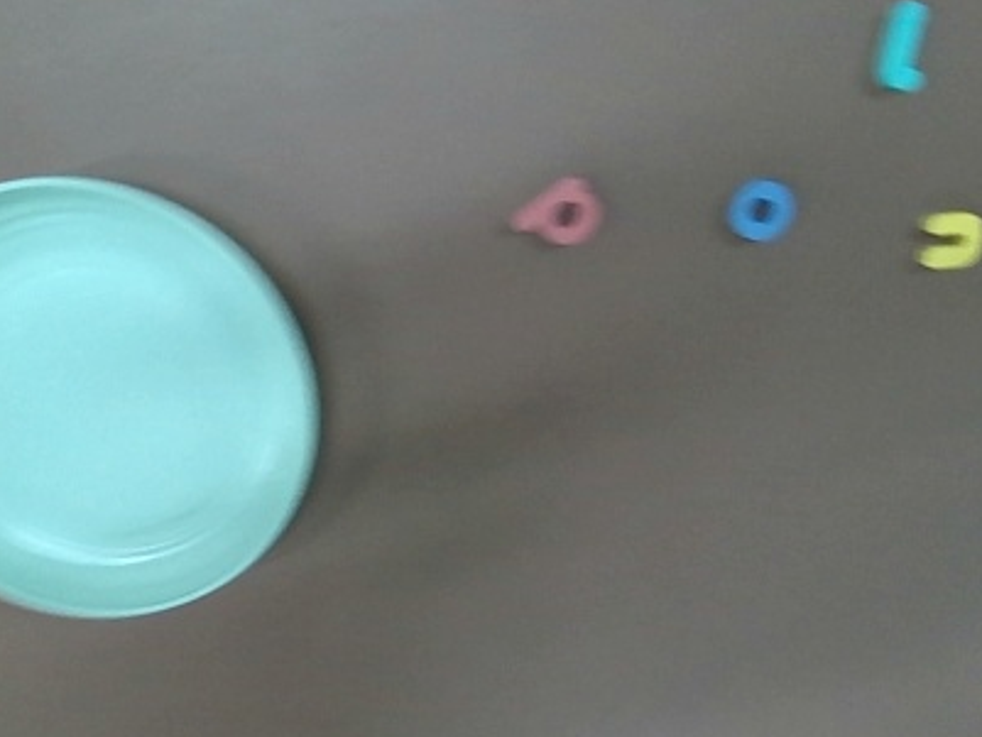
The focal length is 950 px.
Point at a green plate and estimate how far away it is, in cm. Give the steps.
Position in the image: (82, 400)
Edge pixels: (78, 179), (78, 615)
Size in the image = 615 - 179 = 436 px
Physical size ≈ 19.5 cm
Distance = focal length × physical size / size in the image = 950 × 19.5 / 436 = 42.5 cm
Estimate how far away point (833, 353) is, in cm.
43.4
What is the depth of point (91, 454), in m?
0.433
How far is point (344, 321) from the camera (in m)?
0.420
